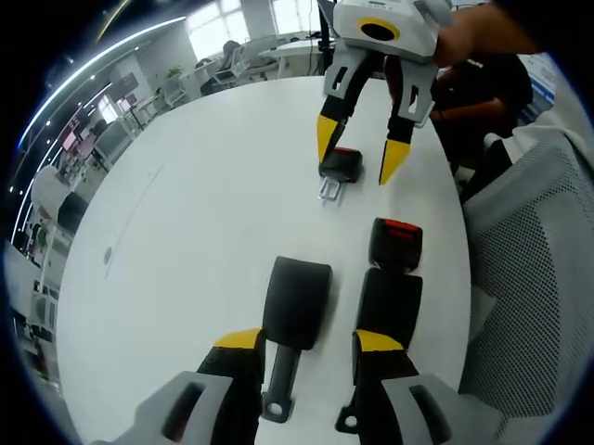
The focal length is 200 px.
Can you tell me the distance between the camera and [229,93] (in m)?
0.500

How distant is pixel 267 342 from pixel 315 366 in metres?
0.049

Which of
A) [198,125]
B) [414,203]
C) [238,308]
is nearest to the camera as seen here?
[238,308]

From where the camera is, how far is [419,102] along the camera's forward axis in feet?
0.394

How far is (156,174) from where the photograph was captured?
319mm

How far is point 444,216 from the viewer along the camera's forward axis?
197mm

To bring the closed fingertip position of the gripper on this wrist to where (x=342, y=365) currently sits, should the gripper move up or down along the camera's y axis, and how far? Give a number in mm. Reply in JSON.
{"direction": "down", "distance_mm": 56}

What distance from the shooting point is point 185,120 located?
1.456 feet

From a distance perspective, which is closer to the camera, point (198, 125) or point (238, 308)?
point (238, 308)

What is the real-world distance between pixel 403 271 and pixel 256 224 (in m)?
0.163

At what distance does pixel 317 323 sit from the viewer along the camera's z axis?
14.6 centimetres

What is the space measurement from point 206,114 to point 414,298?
24.02 inches

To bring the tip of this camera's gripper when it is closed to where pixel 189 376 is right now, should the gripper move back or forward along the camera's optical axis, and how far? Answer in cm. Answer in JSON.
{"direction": "back", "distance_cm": 6.6}

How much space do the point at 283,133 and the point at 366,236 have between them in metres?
0.227

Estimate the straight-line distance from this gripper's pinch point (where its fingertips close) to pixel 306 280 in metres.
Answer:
0.048

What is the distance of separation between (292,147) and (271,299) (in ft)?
0.740

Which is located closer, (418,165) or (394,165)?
(394,165)

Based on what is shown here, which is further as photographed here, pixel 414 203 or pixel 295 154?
pixel 295 154

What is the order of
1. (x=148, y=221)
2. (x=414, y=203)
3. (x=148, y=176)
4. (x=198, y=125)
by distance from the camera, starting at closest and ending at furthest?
(x=414, y=203)
(x=148, y=221)
(x=148, y=176)
(x=198, y=125)

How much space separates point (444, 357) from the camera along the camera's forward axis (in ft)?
0.418

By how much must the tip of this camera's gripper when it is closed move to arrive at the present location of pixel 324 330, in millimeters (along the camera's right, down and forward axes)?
(14, 27, 46)

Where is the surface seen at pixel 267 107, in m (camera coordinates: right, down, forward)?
(-0.084, -0.291, 0.372)

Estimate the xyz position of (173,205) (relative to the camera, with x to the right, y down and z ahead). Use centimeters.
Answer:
(-21.1, -4.8, 26.2)

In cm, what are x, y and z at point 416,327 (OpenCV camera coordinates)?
(10.5, 8.7, 14.9)

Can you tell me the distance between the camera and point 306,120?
0.318 meters

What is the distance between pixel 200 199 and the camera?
0.839 ft

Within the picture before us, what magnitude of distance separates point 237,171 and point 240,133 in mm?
115
